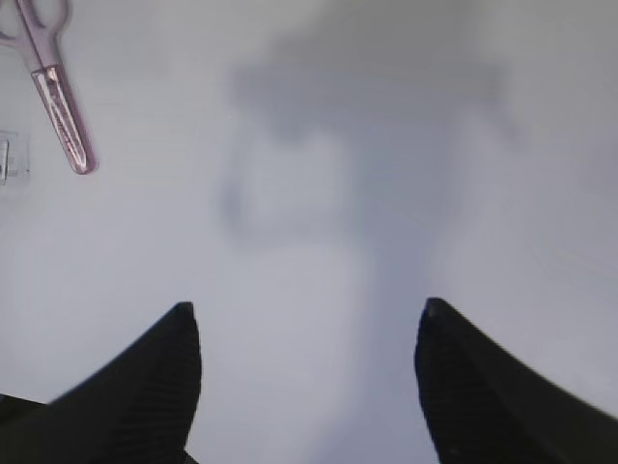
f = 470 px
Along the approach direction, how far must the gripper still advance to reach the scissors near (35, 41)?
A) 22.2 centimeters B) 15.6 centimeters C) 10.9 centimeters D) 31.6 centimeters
A
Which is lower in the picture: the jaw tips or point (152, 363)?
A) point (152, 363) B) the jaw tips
A
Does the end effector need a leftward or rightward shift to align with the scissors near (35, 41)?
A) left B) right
A
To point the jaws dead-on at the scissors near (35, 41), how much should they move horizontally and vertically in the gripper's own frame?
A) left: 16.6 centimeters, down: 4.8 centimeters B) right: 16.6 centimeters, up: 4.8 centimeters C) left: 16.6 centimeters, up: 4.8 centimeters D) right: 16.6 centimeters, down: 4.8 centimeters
C
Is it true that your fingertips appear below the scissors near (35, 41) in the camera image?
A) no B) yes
B
